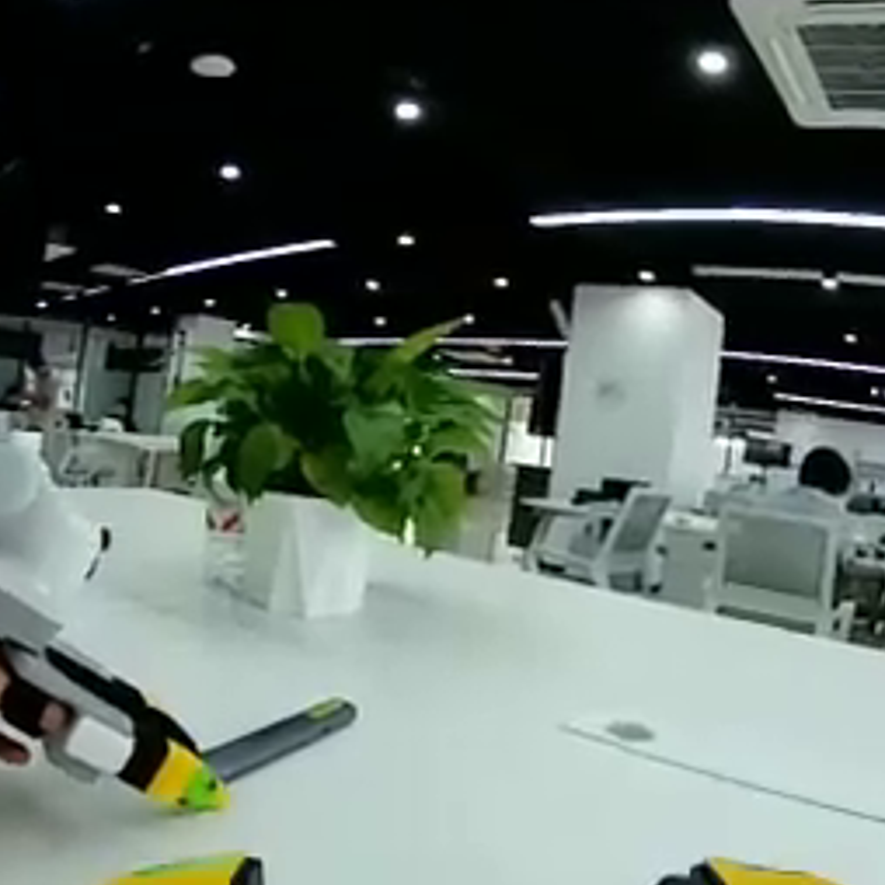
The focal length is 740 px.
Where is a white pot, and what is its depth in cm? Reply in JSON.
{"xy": [308, 548], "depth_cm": 75.1}
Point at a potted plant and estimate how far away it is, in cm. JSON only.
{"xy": [339, 437], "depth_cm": 68.6}
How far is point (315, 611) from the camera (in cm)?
77.6
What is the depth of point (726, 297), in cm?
520.3
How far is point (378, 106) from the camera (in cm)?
331.7
